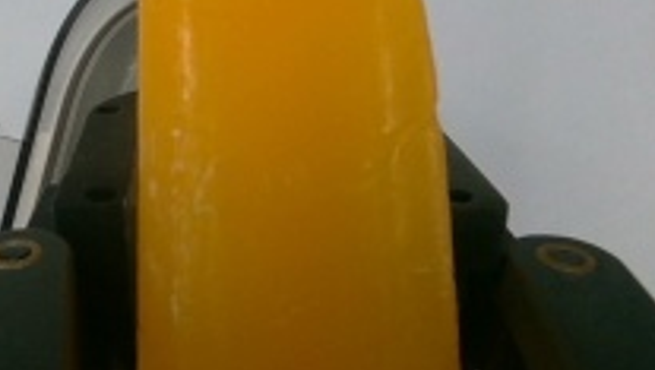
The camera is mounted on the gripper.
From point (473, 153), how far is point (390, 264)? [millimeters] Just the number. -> 140
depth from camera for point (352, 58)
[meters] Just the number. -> 0.077
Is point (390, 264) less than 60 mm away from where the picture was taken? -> no
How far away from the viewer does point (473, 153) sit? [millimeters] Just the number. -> 210
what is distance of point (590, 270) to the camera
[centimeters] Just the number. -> 8.1
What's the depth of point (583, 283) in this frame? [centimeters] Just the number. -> 7.8
